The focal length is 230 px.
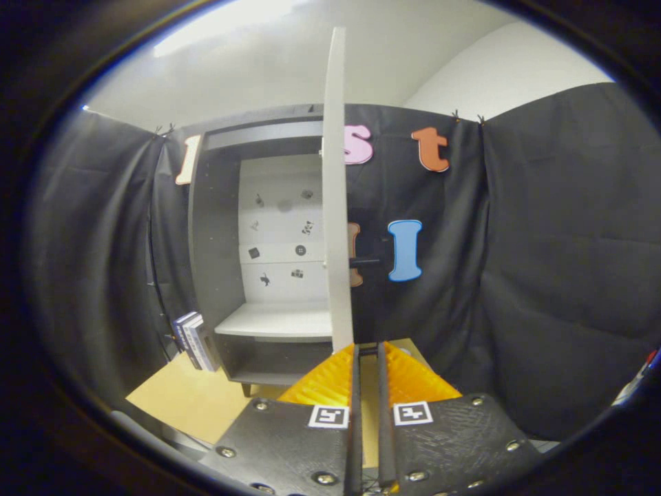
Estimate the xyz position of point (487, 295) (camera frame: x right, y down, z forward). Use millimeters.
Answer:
(800, 283, 938)

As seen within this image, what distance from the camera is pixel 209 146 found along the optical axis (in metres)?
0.52

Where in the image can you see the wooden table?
[191,400]

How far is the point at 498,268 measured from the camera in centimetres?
88.2

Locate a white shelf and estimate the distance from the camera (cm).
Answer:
(276,320), 62.2 cm

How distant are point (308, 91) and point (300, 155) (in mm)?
1744

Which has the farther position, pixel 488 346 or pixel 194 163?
pixel 488 346

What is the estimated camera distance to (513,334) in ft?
2.31

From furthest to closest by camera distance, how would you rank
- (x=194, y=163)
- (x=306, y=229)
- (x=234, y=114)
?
1. (x=234, y=114)
2. (x=306, y=229)
3. (x=194, y=163)

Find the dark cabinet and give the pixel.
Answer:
[218, 240]

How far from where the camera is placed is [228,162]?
68.7 centimetres

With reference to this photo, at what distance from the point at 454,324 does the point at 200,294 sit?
46.90 inches

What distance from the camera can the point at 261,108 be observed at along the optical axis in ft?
3.09

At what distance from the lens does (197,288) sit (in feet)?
1.67

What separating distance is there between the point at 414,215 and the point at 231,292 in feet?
2.78

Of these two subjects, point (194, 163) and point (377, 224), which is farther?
point (377, 224)

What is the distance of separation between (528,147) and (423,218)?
67.8 cm

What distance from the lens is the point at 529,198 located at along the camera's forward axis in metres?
0.67

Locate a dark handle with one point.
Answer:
(366,262)

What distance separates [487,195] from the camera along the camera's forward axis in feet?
3.11

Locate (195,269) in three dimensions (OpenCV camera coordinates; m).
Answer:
(-0.354, 0.056, 0.509)
